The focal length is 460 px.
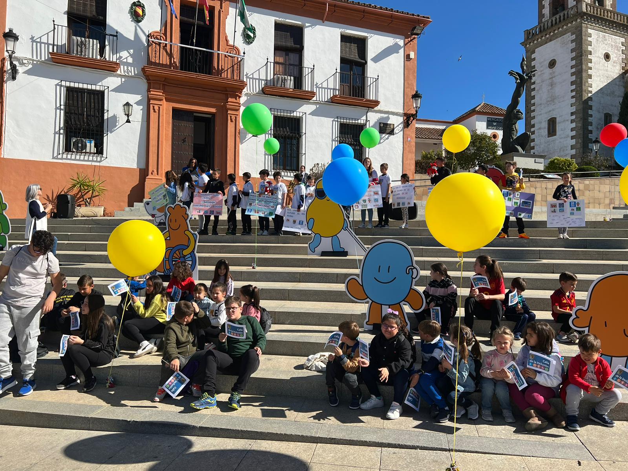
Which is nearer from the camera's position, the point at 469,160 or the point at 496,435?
the point at 496,435

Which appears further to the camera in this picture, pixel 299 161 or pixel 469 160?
pixel 469 160

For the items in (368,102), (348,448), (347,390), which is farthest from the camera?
(368,102)

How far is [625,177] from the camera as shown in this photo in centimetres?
541

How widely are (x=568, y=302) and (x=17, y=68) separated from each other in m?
15.9

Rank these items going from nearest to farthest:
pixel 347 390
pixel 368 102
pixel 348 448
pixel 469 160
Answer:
pixel 348 448 < pixel 347 390 < pixel 368 102 < pixel 469 160

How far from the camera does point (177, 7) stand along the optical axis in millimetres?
16141

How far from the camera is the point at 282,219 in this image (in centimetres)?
1059

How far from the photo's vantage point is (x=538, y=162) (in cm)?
1828

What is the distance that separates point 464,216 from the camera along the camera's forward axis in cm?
372

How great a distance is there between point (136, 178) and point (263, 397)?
41.3 feet

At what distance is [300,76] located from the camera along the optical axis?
17859 millimetres

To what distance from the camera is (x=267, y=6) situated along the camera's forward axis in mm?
17344

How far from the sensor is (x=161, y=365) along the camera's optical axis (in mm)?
4914

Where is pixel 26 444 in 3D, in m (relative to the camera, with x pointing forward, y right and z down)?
(3.93, -2.46, 1.78)

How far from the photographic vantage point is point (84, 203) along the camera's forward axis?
14.5 m

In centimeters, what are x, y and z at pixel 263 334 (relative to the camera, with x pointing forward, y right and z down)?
(495, -55, 107)

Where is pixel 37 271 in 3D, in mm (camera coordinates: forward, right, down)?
(4910, -2953, 387)

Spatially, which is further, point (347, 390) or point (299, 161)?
point (299, 161)

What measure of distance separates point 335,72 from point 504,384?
1599cm

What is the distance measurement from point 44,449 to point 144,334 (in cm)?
197

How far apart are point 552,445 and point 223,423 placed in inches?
108

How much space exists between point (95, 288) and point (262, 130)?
487 centimetres
